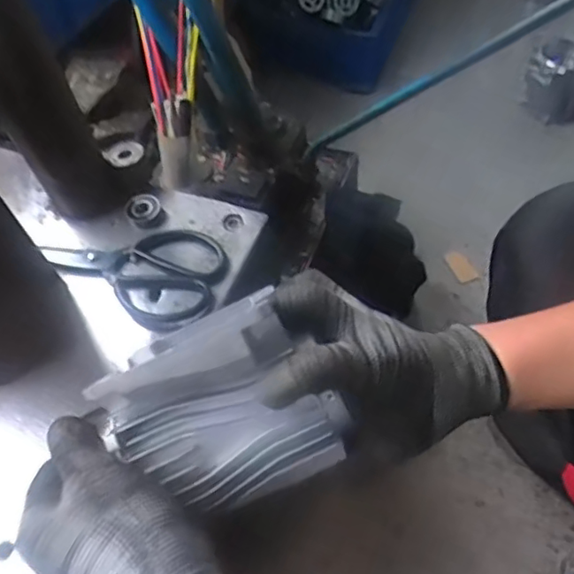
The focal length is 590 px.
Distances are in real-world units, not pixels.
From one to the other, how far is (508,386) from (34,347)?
37.5 cm

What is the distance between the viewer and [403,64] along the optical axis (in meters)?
1.352

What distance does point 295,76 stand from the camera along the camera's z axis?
1201 millimetres

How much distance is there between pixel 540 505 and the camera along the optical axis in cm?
77.9

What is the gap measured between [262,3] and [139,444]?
999 millimetres

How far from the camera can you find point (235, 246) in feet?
1.795

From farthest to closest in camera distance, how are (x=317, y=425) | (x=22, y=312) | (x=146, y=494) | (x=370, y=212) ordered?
(x=370, y=212) → (x=22, y=312) → (x=317, y=425) → (x=146, y=494)

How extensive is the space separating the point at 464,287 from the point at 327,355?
71.3cm

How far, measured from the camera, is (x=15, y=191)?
609mm

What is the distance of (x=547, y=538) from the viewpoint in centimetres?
75.8

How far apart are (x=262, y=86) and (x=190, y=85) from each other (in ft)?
1.973

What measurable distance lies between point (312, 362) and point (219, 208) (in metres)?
0.283

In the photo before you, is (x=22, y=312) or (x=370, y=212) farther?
(x=370, y=212)

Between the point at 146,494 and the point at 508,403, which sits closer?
the point at 146,494

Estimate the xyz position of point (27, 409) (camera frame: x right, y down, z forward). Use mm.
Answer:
(-207, 98, 485)

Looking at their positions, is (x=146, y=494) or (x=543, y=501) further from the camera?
(x=543, y=501)

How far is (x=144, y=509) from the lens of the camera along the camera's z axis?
12.32 inches

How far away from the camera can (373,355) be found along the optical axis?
347 mm

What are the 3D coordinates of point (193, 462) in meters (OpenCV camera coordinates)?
(-0.055, 0.104, 0.353)

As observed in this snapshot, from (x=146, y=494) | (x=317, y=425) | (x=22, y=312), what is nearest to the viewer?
(x=146, y=494)

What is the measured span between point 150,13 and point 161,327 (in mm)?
314

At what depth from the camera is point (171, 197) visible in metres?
0.583

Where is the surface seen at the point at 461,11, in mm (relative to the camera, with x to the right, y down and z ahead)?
(383, -603, 1291)
